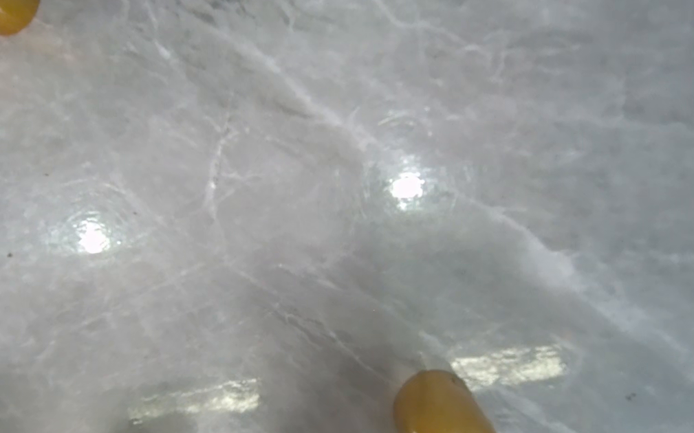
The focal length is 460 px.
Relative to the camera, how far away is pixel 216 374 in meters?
0.11

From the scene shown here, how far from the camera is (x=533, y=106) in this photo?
0.371 ft

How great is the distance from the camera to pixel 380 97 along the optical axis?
0.12 metres

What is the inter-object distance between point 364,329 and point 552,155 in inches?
2.29

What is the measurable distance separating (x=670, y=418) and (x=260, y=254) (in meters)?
0.10

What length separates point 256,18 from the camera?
0.12m

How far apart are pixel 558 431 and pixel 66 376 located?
123 mm

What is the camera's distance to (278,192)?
0.11 meters

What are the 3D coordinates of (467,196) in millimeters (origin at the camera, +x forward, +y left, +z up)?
(112, -28, 4)

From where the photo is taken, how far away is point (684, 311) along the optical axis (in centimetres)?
10.9

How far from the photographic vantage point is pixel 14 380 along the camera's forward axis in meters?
0.11

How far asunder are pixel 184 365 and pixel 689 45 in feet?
0.45

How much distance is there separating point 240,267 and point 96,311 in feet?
0.13

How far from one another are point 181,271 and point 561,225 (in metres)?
0.09

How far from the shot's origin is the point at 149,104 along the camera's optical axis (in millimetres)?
116

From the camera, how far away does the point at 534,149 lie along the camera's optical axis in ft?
0.37

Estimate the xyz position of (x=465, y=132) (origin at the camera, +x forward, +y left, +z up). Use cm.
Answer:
(11.3, -2.8, 1.8)

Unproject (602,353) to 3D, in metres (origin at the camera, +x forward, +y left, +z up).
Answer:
(0.109, -0.060, -0.030)
